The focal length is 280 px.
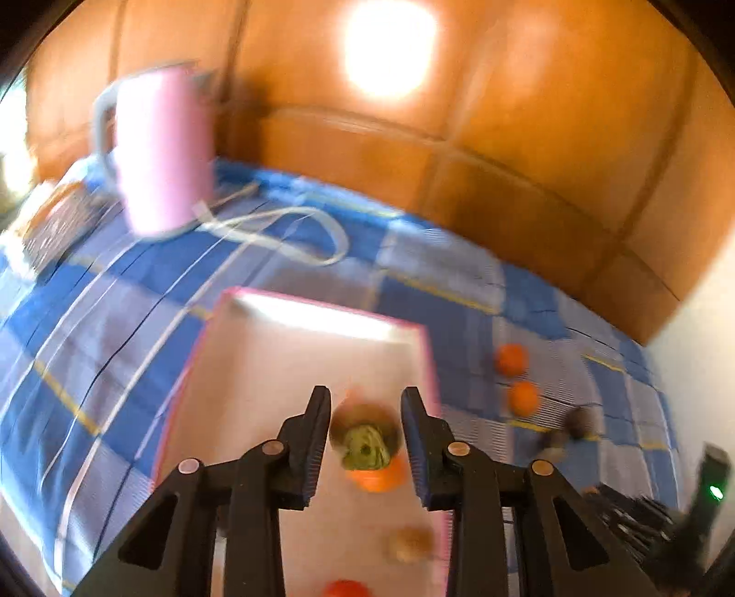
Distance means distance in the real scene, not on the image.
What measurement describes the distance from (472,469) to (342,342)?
205 millimetres

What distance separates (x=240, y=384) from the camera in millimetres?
210

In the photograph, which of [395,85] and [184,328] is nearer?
[184,328]

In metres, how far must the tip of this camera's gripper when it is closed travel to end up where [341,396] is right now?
0.104

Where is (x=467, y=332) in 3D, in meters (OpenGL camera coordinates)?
(0.124, -0.016, -0.325)

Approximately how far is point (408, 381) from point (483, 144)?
36.1 cm

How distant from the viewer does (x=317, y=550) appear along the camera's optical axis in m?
0.141

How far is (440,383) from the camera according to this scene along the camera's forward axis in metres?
0.267

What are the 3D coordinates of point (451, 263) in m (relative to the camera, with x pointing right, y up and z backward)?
(0.126, 0.081, -0.391)

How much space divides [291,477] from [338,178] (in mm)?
451

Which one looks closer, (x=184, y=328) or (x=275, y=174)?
(x=184, y=328)

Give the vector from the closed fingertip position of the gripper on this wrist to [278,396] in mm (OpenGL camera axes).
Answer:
(-69, -26, -83)

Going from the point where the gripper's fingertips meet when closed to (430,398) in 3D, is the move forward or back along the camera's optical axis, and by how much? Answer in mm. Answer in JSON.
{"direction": "forward", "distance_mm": 88}

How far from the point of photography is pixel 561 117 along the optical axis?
0.262 metres

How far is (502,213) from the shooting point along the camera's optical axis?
410mm

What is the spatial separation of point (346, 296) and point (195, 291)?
6.59 inches

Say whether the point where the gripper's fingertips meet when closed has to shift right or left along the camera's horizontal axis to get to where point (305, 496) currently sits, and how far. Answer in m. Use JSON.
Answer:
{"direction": "left", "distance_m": 0.017}

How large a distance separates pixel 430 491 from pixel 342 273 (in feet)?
0.953

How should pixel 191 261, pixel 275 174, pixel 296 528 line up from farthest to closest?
1. pixel 275 174
2. pixel 191 261
3. pixel 296 528

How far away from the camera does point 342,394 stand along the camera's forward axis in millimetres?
230

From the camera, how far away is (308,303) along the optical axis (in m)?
0.252

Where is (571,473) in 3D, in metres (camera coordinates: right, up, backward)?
(0.235, -0.175, -0.220)

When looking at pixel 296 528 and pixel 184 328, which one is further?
pixel 184 328

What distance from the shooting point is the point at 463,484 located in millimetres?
64

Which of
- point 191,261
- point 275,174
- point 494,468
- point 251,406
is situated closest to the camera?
point 494,468

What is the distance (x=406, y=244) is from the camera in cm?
40.0

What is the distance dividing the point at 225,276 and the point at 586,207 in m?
0.565
